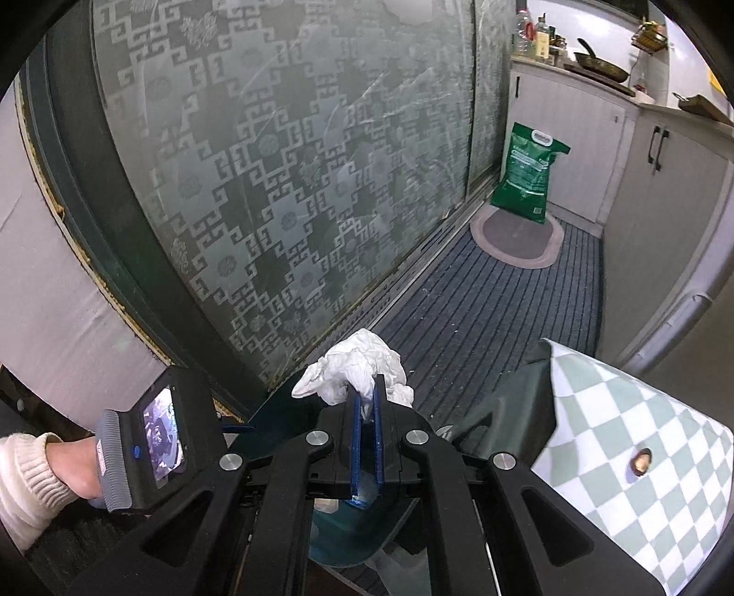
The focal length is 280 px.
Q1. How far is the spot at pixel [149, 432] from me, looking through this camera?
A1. About 13.4 centimetres

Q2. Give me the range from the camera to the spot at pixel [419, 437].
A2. About 7.7 centimetres

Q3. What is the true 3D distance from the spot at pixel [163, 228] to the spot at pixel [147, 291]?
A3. About 6.9 centimetres

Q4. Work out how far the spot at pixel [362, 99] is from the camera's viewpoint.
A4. About 35.4 centimetres

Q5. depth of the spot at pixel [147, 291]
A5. About 23.2 centimetres

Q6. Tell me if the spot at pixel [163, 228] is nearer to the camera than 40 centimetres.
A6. Yes

